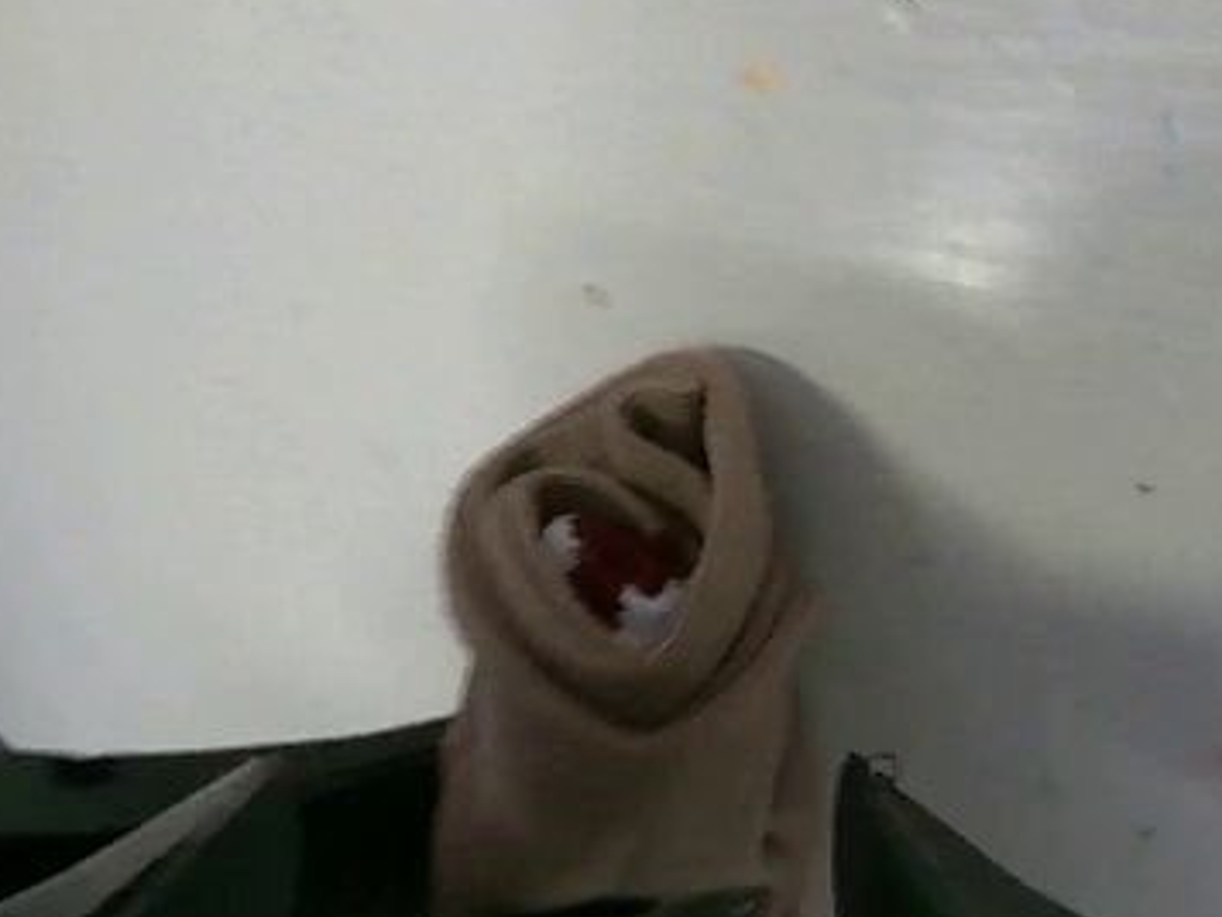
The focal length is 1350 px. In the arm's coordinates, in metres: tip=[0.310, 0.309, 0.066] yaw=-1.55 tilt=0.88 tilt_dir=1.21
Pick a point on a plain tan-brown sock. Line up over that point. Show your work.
Plain tan-brown sock: pixel (616, 767)
Where the gripper would land: (599, 776)
Offset right in the image ≈ 0.000 m
Offset up in the image ≈ 0.001 m
Image right, in the arm's axes = (cos(yaw), sin(yaw)) = (cos(-1.55), sin(-1.55)) = (0.021, -1.000)
Image up, in the arm's axes = (-sin(yaw), cos(yaw)) = (1.000, 0.021)
Move = offset right * image right + offset up * image up = 0.000 * (0.021, -1.000) + 0.001 * (1.000, 0.021) = (0.001, 0.000) m
New position = tip + move = (0.310, 0.309) + (0.001, 0.000) = (0.311, 0.309) m
Distance to move = sqrt(0.001^2 + 0.000^2) = 0.001 m
Already lined up (within 0.02 m)? 0.001 < 0.02, so yes
